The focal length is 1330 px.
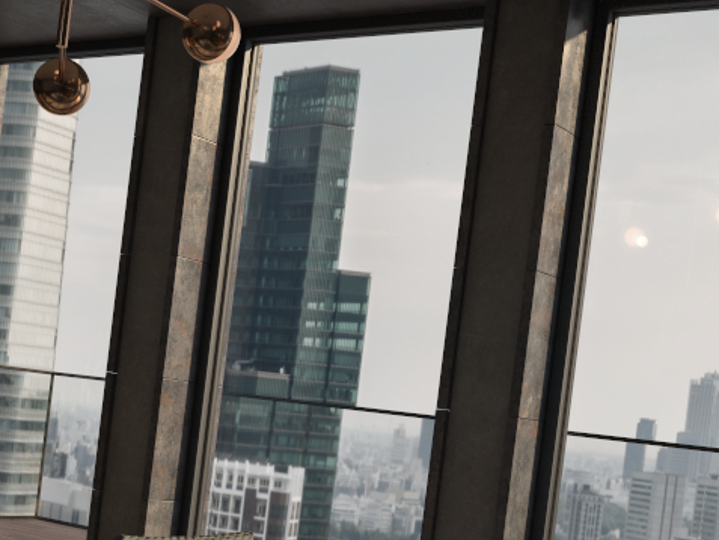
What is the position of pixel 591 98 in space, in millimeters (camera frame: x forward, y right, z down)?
(5773, 966, -704)

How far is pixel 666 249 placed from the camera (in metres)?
5.53

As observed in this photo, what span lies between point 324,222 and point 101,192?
4.92 feet

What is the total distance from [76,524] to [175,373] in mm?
1161

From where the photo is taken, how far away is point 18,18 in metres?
7.17

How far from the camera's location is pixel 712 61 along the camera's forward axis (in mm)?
5564

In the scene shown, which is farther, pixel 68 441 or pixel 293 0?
pixel 68 441

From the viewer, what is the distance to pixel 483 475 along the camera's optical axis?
18.0 feet

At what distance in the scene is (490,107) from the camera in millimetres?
5760

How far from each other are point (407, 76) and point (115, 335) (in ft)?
6.30

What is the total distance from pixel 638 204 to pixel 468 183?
2.31 ft

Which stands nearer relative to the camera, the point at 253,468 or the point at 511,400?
the point at 511,400

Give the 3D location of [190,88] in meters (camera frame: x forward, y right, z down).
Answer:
(6.64, -0.83, -0.88)

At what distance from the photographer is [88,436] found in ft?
23.2

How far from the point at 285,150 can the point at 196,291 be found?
0.82 meters

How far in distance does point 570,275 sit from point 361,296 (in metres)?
1.06

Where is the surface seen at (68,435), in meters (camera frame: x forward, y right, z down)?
(7.15, -1.59, 0.90)

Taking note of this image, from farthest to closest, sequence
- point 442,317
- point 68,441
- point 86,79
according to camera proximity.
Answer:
point 68,441
point 442,317
point 86,79

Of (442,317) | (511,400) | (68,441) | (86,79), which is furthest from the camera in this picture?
(68,441)

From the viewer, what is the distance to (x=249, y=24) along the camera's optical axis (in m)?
6.82

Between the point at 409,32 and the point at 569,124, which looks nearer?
the point at 569,124

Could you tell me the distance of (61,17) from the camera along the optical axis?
378 centimetres

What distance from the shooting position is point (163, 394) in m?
6.47
